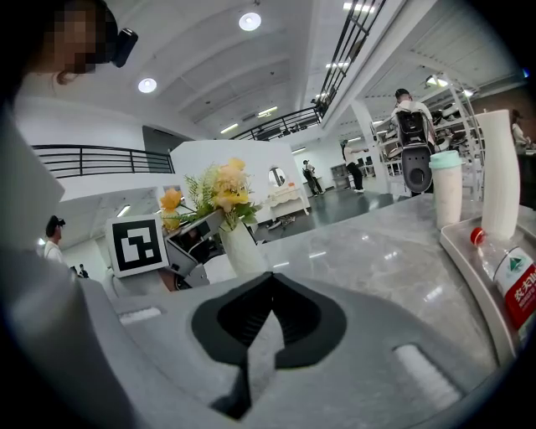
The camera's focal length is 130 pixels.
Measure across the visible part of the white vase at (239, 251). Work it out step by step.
Actual size ≈ 7.0 cm
Edge pixels: (228, 256), (256, 244)
Size in the image = sqrt((256 - 228)^2 + (256 - 244)^2) = 30 px
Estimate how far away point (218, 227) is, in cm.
22.1
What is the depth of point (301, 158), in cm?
558.9
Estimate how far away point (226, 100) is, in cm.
516.6
